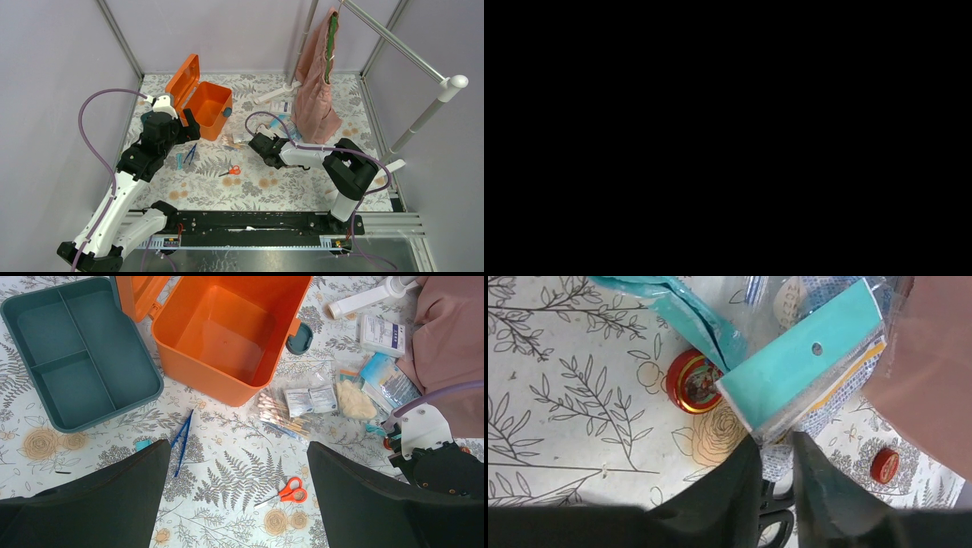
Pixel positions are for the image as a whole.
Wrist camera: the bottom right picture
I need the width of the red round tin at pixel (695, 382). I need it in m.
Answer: I'd say 0.025 meters.
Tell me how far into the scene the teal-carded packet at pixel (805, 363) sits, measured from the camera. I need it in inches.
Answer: 5.0 inches from the camera.
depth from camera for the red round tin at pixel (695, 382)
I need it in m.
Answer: Roughly 0.158 meters from the viewpoint.
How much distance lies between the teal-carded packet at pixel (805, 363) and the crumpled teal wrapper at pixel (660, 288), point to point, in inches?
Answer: Around 2.1 inches.
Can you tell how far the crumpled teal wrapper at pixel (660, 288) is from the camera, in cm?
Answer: 13.1 centimeters from the camera.
